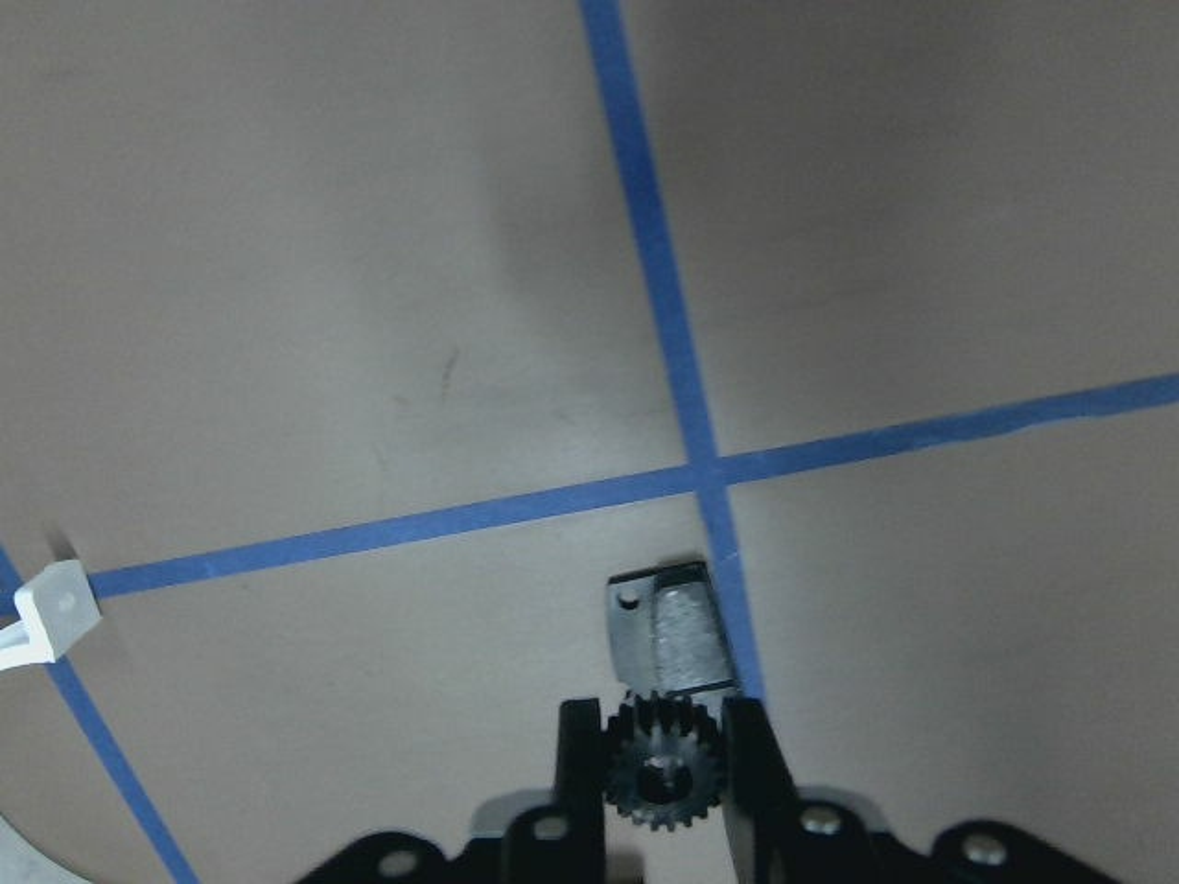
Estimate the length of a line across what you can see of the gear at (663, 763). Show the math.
Physical span: about 1.8 cm
Endpoints: (610, 763), (721, 763)
Apparent span = 721 - 610 = 111 px
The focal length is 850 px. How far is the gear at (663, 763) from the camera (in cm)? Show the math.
Distance = focal length * physical span / apparent span = 850 * 1.8 / 111 = 13.8 cm
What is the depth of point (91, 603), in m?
0.283
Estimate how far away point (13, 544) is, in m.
0.274
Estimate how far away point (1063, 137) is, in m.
0.226
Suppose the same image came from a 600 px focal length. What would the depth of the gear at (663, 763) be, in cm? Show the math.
Distance = focal length * physical span / apparent span = 600 * 1.8 / 111 = 9.7 cm
